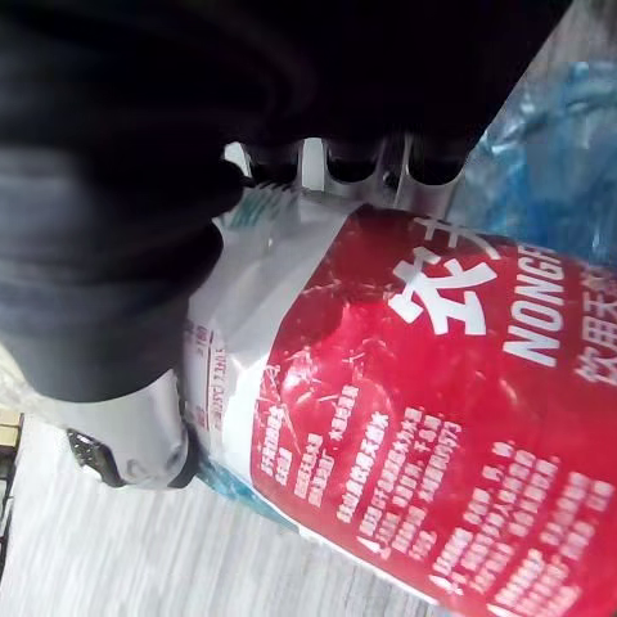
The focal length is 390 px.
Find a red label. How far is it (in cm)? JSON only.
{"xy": [482, 417], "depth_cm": 5.2}
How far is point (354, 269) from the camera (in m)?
0.07
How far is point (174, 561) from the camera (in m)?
0.92
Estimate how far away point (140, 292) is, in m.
0.05
